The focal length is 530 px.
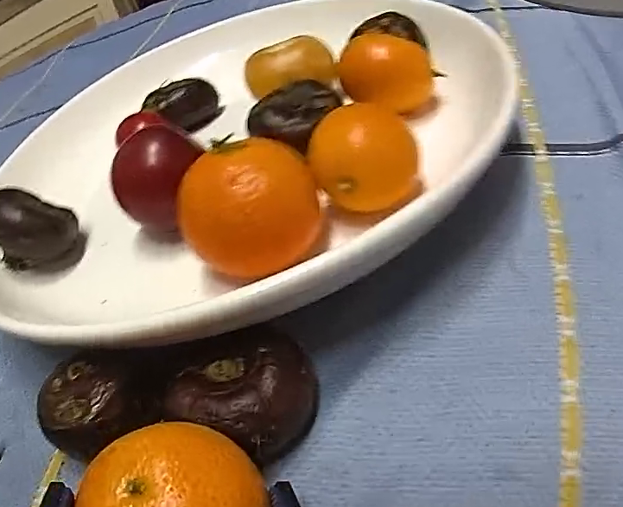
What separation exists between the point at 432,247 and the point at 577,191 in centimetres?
6.3

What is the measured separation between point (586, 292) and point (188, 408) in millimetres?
123

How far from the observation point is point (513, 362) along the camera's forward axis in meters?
0.139

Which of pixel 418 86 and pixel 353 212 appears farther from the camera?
pixel 418 86

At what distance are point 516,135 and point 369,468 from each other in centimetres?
15.1

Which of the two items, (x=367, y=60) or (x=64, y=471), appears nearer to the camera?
(x=64, y=471)

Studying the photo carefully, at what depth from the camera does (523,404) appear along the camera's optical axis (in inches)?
5.11

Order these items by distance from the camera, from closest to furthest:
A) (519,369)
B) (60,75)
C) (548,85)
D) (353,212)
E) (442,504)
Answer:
(442,504), (519,369), (353,212), (548,85), (60,75)

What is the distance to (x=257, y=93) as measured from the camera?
234 millimetres

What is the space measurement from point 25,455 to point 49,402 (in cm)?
3.6

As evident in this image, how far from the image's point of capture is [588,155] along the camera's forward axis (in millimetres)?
192

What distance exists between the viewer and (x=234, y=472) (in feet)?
0.338

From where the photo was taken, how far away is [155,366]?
15.0 cm

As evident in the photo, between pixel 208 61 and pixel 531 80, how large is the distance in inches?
7.38

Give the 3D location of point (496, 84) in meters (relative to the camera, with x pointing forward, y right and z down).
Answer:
(0.183, 0.071, -0.064)

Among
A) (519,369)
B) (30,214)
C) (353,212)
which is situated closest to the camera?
(519,369)

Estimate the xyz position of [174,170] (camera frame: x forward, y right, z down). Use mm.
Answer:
(181, -47, -30)

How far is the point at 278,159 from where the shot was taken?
0.520ft

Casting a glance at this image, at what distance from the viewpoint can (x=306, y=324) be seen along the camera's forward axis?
0.168m

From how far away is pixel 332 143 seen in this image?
164mm

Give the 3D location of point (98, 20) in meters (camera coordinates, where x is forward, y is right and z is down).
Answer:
(1.095, -0.450, -0.568)

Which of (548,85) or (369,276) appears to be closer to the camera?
(369,276)

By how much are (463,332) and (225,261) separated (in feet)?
0.241
